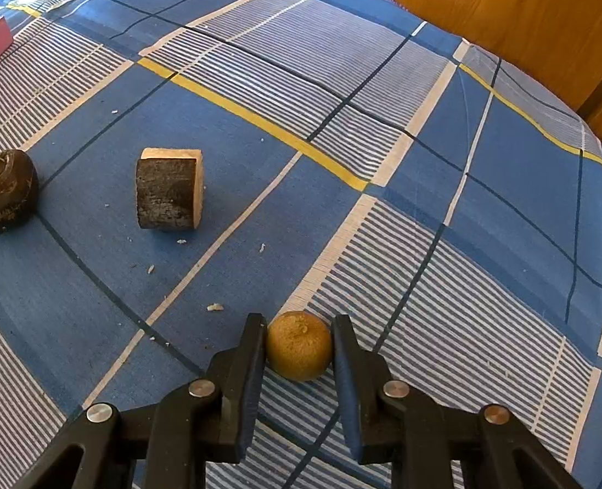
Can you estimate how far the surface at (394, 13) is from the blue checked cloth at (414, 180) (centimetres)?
19

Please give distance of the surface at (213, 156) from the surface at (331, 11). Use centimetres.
18

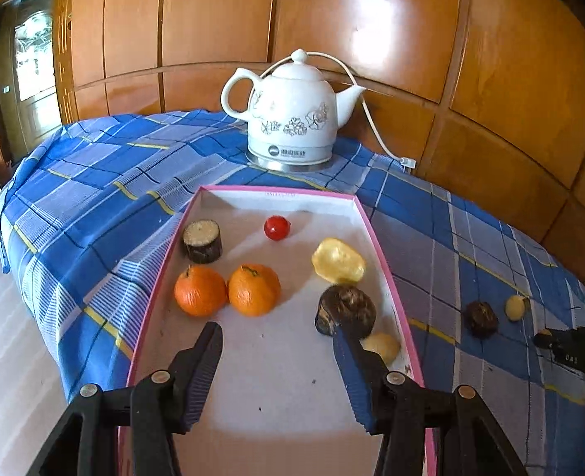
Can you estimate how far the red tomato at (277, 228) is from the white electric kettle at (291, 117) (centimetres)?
19

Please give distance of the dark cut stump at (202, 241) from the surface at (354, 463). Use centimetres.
21

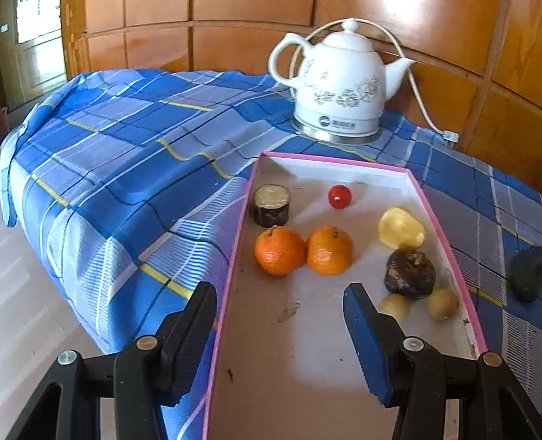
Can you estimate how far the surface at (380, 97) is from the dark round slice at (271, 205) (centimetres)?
28

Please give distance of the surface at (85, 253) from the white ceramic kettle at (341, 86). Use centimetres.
39

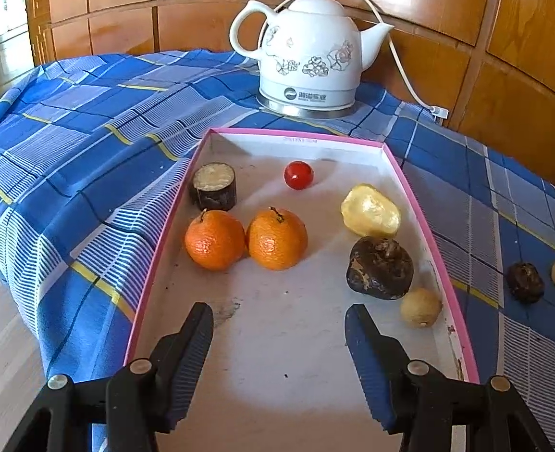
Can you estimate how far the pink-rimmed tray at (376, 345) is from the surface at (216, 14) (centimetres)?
72

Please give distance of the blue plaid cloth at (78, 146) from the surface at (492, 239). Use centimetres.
49

